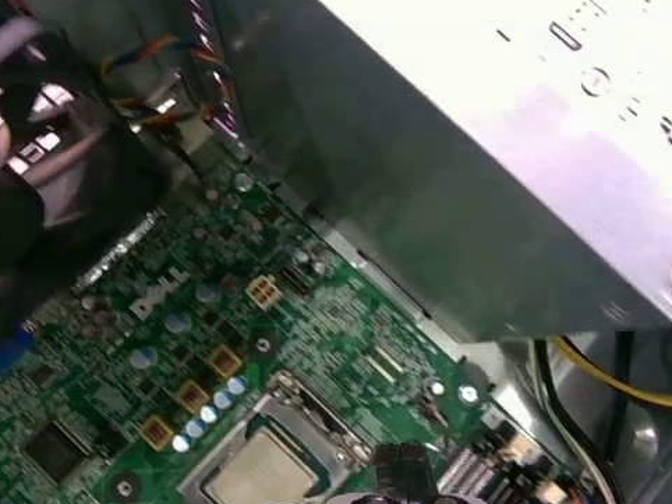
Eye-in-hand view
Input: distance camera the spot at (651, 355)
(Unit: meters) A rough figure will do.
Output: Roughly 0.25 meters from the viewpoint.
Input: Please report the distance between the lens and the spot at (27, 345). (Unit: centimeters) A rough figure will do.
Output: It's about 23 centimeters away.
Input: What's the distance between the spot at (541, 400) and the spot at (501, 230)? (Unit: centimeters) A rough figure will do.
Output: It's about 13 centimeters.
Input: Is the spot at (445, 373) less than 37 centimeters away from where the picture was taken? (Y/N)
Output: Y
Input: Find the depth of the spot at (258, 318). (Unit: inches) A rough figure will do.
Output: Looks like 9 inches.
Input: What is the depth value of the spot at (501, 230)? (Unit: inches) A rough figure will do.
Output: It's roughly 5 inches from the lens.
